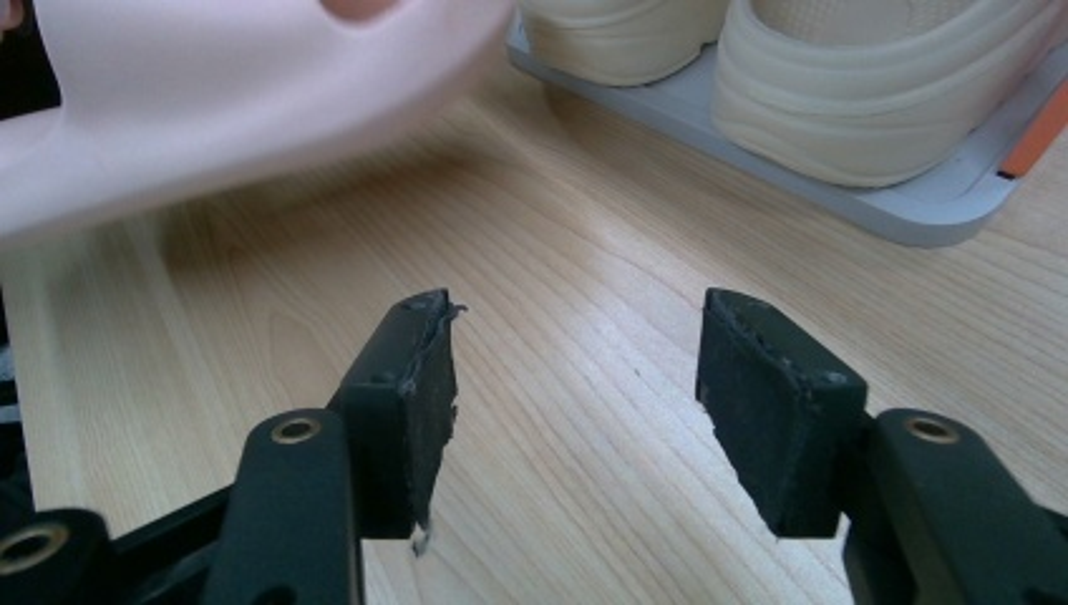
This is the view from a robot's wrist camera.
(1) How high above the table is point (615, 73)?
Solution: Its height is 23 millimeters.
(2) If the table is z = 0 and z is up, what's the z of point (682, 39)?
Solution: Its height is 26 millimeters.
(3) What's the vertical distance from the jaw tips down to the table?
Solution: The tips are 81 millimeters up.
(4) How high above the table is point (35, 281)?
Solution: Its height is 0 millimeters.
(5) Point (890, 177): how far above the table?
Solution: Its height is 20 millimeters.
